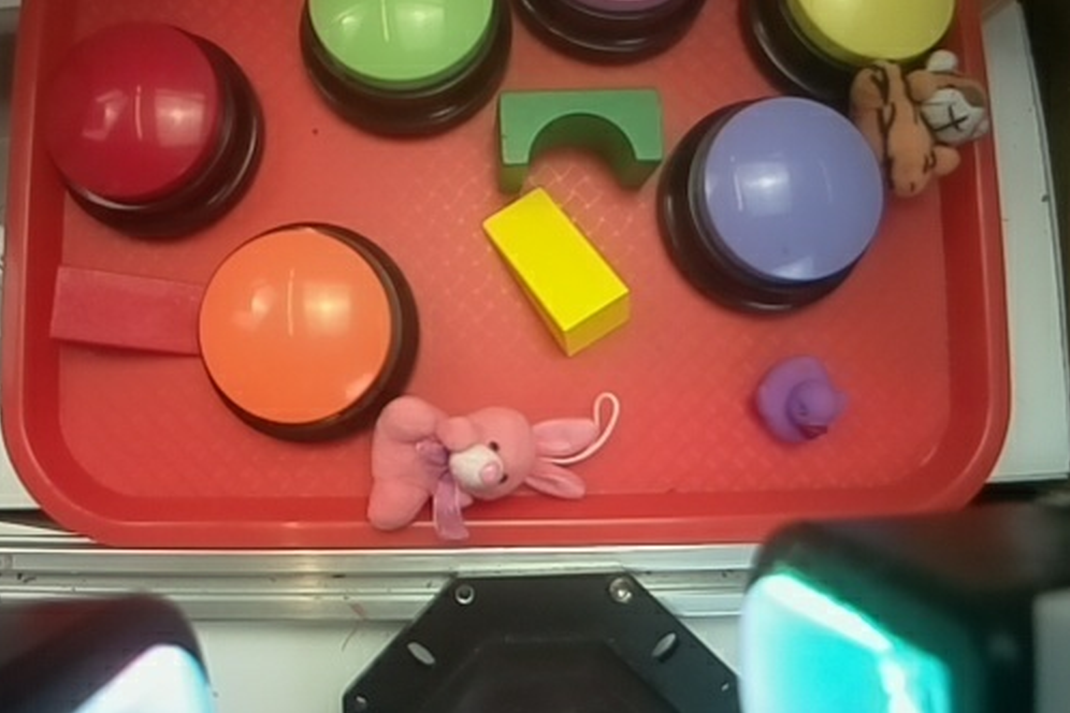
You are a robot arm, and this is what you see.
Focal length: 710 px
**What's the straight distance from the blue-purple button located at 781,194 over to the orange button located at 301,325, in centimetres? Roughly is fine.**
18 centimetres.

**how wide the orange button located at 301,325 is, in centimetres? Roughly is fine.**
8 centimetres.

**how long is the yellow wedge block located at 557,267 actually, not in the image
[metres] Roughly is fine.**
0.07 metres.

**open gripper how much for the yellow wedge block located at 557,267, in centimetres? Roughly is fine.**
3 centimetres.

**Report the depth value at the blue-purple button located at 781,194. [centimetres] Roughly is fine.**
26 centimetres.

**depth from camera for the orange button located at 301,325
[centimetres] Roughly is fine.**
26 centimetres.

